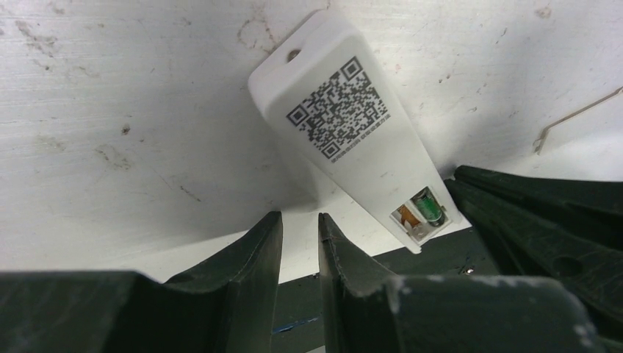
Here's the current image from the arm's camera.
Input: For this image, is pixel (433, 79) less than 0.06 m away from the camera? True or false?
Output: False.
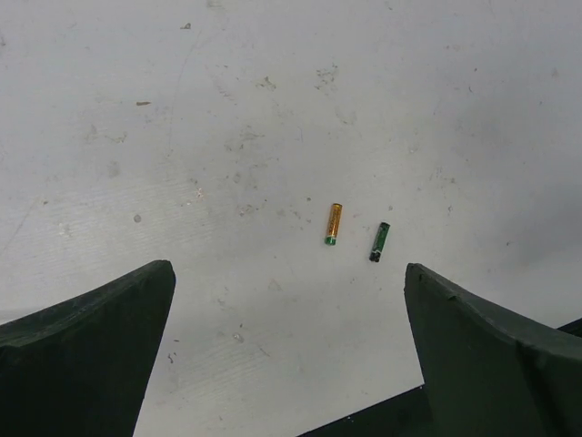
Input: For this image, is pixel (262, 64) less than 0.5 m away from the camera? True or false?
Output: True.
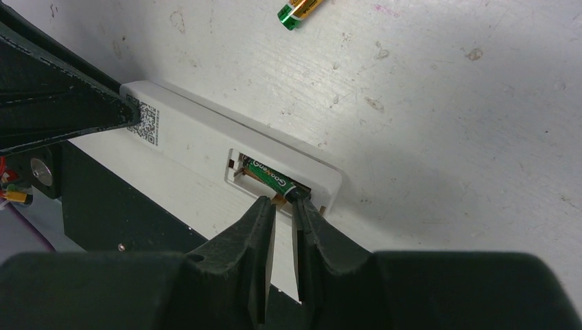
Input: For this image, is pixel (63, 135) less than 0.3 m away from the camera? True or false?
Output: True.
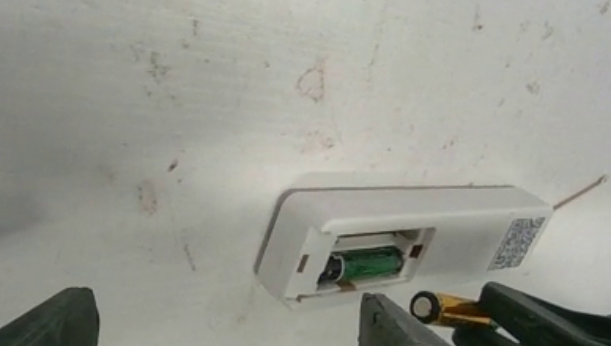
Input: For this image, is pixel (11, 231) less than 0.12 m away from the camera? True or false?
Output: False.
